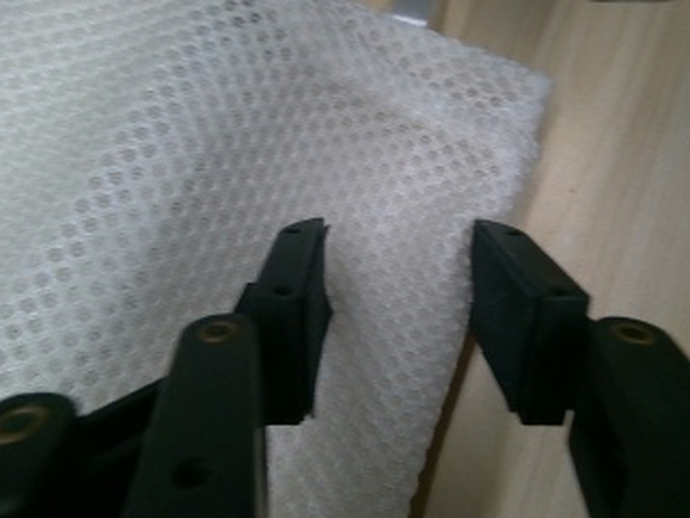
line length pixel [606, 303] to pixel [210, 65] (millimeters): 110
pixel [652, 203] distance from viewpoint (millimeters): 115
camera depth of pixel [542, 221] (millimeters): 115
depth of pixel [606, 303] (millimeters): 111
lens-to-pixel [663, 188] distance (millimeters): 116
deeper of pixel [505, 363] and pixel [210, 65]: pixel [210, 65]
